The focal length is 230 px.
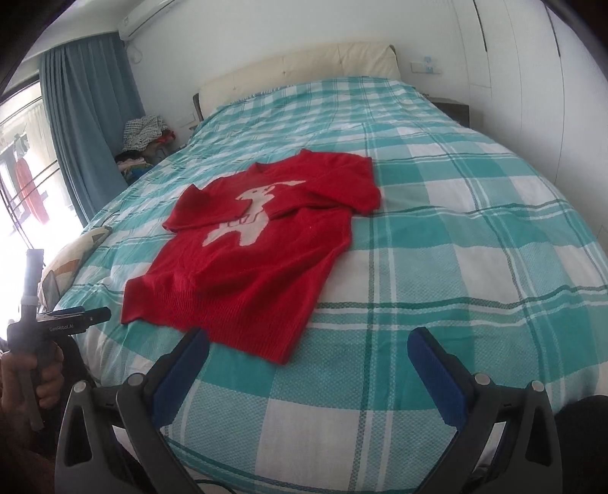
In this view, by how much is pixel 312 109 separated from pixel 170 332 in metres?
1.35

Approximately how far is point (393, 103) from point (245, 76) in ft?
3.90

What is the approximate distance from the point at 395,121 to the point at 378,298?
731mm

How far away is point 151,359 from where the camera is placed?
0.20m

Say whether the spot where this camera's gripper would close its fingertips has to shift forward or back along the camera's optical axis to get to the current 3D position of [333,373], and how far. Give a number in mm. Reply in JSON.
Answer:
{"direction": "forward", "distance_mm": 46}

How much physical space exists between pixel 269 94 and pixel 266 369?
66.76 inches

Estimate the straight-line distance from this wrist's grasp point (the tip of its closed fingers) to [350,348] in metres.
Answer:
0.08

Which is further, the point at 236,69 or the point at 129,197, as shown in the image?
the point at 236,69

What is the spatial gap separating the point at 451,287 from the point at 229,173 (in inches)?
23.52

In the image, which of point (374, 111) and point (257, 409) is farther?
point (374, 111)

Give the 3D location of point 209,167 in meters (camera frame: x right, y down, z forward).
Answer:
(-0.353, -0.342, 0.745)

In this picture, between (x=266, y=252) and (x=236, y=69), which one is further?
(x=236, y=69)

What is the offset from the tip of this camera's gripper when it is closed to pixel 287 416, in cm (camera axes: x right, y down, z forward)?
(-1.7, 8.7, 2.8)

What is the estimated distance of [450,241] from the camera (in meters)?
0.23

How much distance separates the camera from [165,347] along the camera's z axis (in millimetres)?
216

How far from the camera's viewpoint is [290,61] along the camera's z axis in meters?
1.24

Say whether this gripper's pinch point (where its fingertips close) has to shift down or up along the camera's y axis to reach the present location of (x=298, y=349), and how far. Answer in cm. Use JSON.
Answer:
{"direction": "down", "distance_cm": 4.0}

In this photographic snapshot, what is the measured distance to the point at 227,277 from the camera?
0.25m

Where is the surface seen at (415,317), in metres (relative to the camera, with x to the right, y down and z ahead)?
(0.097, 0.050, 0.188)

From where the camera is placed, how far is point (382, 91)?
110.8 cm

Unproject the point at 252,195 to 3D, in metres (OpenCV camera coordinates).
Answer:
(-0.110, -0.133, 0.447)

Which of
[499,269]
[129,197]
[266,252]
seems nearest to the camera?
[499,269]

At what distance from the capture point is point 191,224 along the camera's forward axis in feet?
1.39

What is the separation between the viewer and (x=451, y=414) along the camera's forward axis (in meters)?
0.06

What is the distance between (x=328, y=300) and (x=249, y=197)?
308 millimetres

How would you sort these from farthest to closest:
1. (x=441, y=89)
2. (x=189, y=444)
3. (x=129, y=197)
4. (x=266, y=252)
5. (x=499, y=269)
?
1. (x=441, y=89)
2. (x=129, y=197)
3. (x=266, y=252)
4. (x=499, y=269)
5. (x=189, y=444)

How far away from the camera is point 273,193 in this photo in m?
0.42
